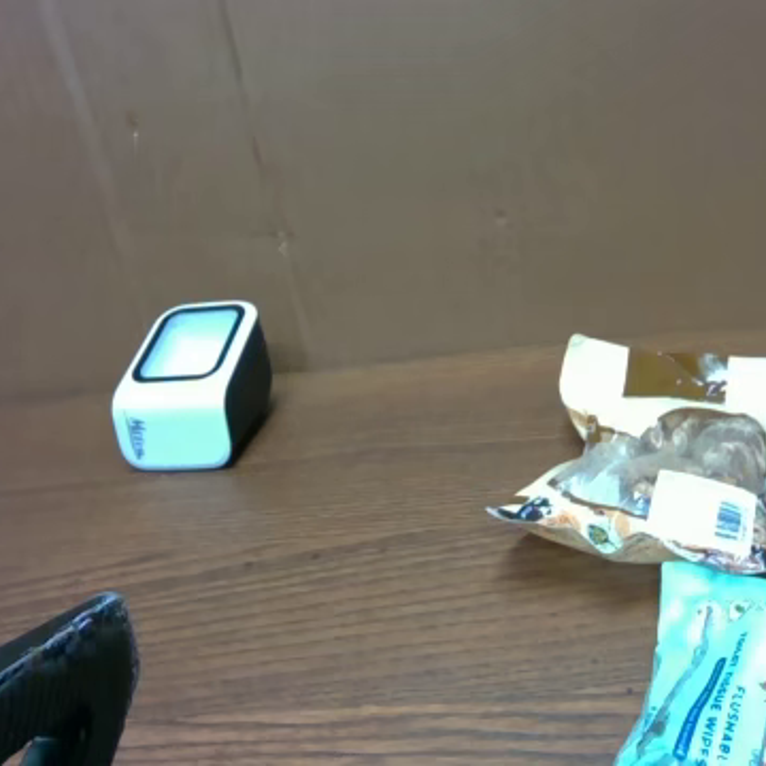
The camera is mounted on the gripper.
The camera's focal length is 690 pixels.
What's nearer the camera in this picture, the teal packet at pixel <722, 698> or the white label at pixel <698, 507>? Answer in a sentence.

Between the teal packet at pixel <722, 698> and the white label at pixel <698, 507>, the one more in the foreground is the teal packet.

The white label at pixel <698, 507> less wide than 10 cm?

yes

